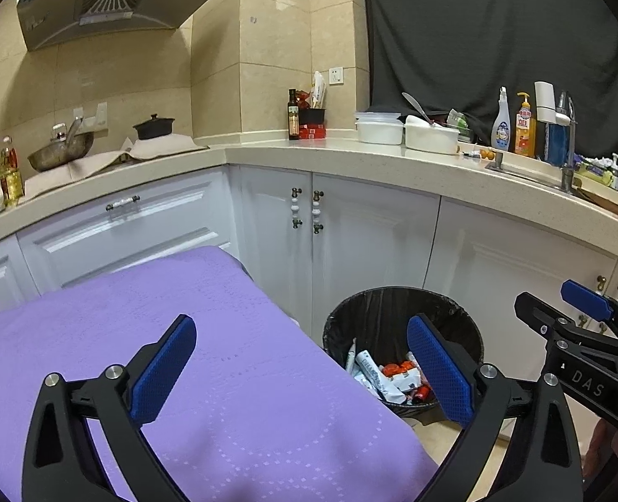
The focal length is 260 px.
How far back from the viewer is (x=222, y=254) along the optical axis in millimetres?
490

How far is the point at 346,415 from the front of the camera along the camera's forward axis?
7.93 inches

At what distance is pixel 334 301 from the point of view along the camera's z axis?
784 millimetres

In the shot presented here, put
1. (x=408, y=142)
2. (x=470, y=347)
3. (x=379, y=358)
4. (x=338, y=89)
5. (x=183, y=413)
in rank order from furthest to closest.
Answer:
(x=338, y=89), (x=408, y=142), (x=379, y=358), (x=470, y=347), (x=183, y=413)

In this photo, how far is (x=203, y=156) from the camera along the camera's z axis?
79.9cm

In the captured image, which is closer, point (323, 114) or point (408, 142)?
point (408, 142)

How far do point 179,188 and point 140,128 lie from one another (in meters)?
0.395

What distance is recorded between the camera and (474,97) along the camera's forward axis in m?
0.735

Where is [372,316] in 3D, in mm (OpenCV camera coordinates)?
(125, 129, 488)

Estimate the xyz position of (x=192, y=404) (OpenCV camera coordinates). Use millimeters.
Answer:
(-113, 151, 202)

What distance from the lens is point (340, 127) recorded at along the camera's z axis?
1149mm

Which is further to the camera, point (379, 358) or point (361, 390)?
point (379, 358)

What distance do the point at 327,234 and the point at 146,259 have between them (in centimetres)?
60.8

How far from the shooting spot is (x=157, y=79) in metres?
0.961

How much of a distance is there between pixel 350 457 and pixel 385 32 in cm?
141.0

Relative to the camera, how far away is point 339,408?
20.8 cm

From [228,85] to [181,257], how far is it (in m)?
0.867

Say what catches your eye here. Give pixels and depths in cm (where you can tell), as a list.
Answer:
- purple cloth [226, 373]: 24.2 cm
- black liner [386, 310]: 49.3 cm
- wok [61, 153]
